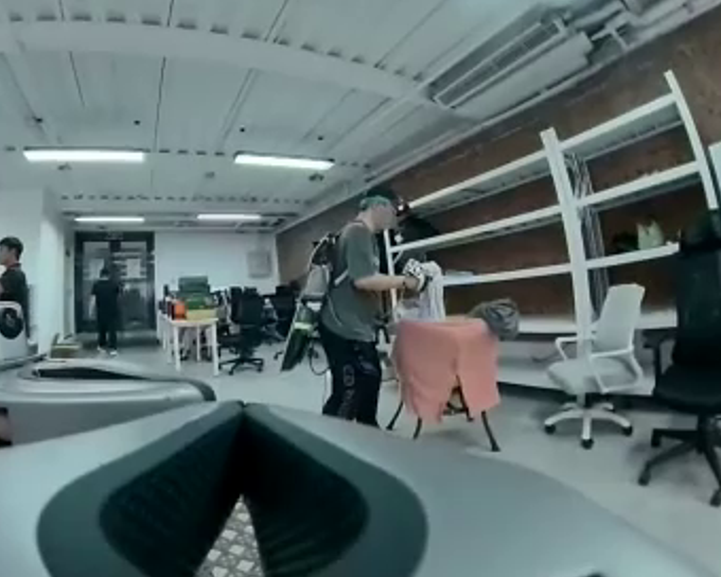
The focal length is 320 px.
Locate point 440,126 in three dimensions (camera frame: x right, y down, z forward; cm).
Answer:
(105.0, -188.7, 367.8)

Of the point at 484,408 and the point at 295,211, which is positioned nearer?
the point at 484,408

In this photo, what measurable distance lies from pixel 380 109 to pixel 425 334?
2410 mm

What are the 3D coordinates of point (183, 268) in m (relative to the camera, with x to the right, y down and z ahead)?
(-2.790, -0.262, 4.546)

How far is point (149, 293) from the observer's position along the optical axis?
14.349 feet

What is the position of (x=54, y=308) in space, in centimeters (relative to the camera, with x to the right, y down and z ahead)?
(-441.2, 50.8, 330.7)

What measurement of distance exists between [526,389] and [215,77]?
3.605 meters

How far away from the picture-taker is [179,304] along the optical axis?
131.47 inches

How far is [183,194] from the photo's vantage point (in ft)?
14.187

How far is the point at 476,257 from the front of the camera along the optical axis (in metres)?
3.443

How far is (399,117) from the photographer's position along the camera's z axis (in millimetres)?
3327

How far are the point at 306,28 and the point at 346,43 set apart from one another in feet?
1.210

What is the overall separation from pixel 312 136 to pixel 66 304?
15.186 feet

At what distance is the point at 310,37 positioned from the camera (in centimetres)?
185.2

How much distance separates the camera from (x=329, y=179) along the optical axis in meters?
4.741

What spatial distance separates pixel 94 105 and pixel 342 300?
8.685 ft

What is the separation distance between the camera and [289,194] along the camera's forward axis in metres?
5.282

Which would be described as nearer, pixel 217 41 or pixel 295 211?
pixel 217 41

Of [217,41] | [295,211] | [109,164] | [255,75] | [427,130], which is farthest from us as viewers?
[295,211]

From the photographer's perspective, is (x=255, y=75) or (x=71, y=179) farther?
(x=71, y=179)

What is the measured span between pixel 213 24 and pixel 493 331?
248.9 centimetres

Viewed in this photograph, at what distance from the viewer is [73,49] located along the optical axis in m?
1.021

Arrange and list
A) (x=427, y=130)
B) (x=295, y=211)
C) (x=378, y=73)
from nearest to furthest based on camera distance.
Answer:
(x=378, y=73) < (x=427, y=130) < (x=295, y=211)
